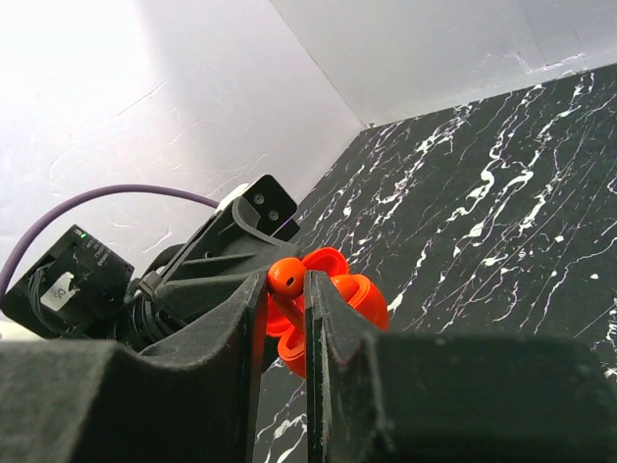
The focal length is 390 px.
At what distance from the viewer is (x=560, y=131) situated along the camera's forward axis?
0.404 meters

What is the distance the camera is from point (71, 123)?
0.595 m

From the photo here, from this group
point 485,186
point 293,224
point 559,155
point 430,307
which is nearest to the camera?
point 293,224

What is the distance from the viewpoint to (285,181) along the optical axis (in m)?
0.776

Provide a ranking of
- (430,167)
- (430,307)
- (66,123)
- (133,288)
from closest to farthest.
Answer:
1. (133,288)
2. (430,307)
3. (430,167)
4. (66,123)

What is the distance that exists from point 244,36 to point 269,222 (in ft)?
1.808

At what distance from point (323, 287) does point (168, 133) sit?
2.053 feet

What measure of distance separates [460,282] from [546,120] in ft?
0.766

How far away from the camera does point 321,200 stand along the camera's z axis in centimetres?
70.2

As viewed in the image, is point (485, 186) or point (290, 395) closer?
point (290, 395)

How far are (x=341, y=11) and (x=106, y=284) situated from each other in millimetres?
607

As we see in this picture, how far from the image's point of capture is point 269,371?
446mm

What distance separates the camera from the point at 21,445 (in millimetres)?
28

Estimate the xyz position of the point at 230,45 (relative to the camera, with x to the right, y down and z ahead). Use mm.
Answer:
(-145, -342, 708)

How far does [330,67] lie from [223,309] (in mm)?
773

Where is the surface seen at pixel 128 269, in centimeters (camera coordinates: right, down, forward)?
(-12.9, 2.7, 27.4)

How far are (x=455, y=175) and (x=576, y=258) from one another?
8.21 inches

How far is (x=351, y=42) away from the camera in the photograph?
0.699 m

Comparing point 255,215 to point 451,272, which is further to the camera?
point 451,272

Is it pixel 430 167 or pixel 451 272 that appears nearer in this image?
pixel 451 272

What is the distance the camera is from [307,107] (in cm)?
79.2

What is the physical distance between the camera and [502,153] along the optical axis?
0.445 metres

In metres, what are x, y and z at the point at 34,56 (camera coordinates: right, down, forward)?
(-0.406, -0.259, 0.567)
